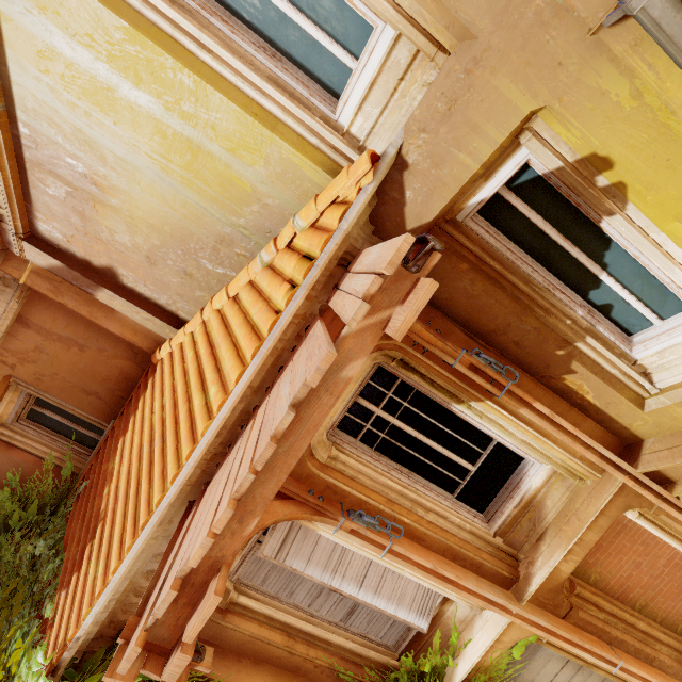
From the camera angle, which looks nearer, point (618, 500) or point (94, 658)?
point (94, 658)

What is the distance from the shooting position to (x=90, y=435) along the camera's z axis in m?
6.23

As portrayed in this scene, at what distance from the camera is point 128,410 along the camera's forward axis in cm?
548

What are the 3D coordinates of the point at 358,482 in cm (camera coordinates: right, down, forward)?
(21, 166, 402)

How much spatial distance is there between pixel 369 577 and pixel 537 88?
17.2 ft

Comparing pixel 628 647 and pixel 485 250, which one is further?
pixel 628 647

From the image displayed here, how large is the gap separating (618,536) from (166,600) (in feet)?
20.1

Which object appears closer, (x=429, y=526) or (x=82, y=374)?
(x=429, y=526)

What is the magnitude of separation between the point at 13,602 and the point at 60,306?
13.6 ft

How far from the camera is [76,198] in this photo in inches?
155

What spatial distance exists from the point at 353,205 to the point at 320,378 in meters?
1.55

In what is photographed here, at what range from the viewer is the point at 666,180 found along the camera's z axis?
7.76ft

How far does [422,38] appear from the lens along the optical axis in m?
2.31

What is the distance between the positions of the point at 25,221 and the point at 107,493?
11.9 feet

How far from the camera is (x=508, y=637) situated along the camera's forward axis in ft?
15.1

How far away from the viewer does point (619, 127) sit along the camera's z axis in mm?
2242

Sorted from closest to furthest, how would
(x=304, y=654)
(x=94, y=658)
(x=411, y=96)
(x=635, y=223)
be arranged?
1. (x=411, y=96)
2. (x=635, y=223)
3. (x=94, y=658)
4. (x=304, y=654)

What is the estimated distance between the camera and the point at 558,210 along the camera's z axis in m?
3.08

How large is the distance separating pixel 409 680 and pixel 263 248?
5787 millimetres

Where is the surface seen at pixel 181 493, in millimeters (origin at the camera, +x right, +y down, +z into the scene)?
(-1554, 1492, 3326)

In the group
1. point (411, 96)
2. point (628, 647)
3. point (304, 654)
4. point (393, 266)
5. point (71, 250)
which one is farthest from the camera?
point (628, 647)

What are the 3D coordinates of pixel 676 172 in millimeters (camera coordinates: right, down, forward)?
(2280, -1149, 2320)

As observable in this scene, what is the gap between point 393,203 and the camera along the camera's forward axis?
9.78ft
